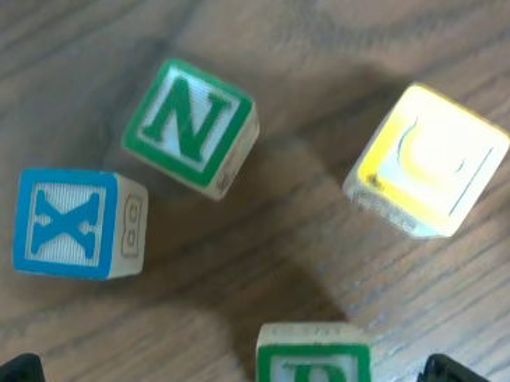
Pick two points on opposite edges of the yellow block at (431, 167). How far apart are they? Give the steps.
True span ≈ 3.1 cm
Opposite edges: (374, 132), (478, 196)
Span in the image = √((478 − 374)² + (196 − 132)²) = 122 px
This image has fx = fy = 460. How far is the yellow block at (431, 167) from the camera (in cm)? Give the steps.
Depth = focal length × true span ÷ span in the image = 460 × 3.1 ÷ 122 = 11.7 cm
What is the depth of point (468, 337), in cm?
14.2
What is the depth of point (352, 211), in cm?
14.9
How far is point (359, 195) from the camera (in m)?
0.136
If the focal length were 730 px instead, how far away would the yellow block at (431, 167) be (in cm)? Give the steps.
Depth = focal length × true span ÷ span in the image = 730 × 3.1 ÷ 122 = 18.5 cm
